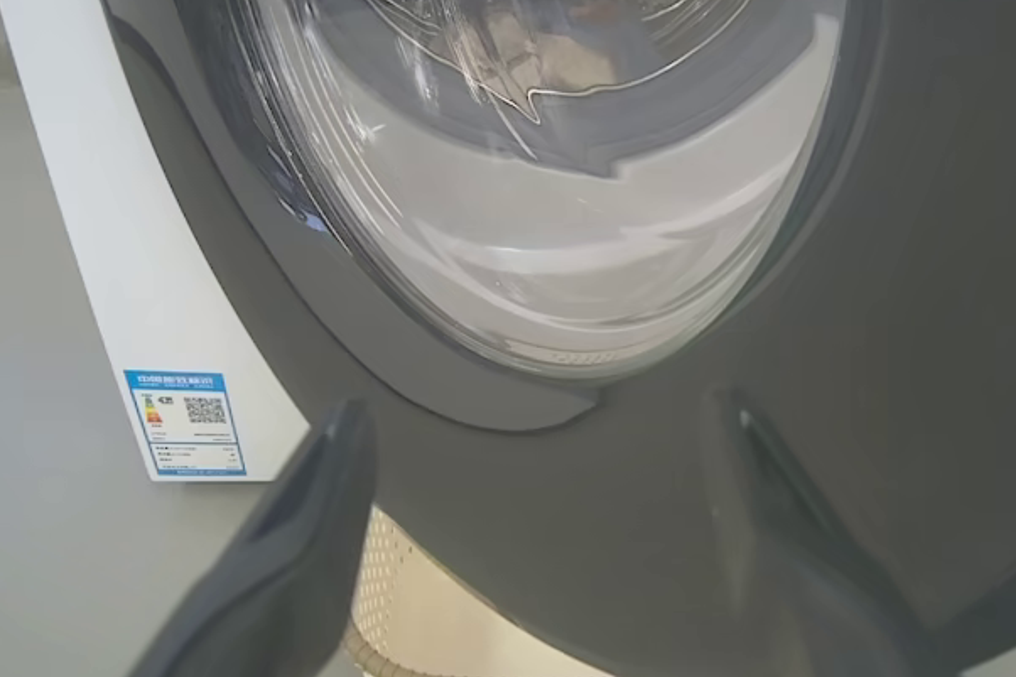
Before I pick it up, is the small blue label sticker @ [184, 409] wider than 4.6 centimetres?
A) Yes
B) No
A
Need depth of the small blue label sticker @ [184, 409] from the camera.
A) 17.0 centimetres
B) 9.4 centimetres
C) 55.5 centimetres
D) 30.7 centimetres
C
